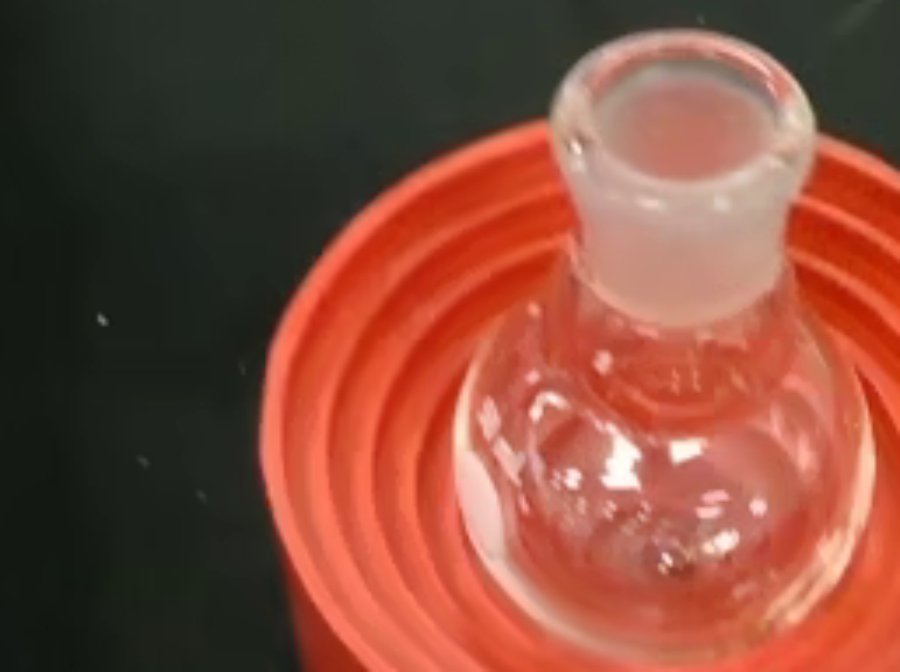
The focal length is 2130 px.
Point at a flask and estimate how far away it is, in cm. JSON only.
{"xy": [677, 393], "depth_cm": 23.0}
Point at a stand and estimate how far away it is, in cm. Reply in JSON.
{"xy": [369, 624], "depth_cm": 23.3}
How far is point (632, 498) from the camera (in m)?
0.236
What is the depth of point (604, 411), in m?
0.233
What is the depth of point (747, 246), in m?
0.216
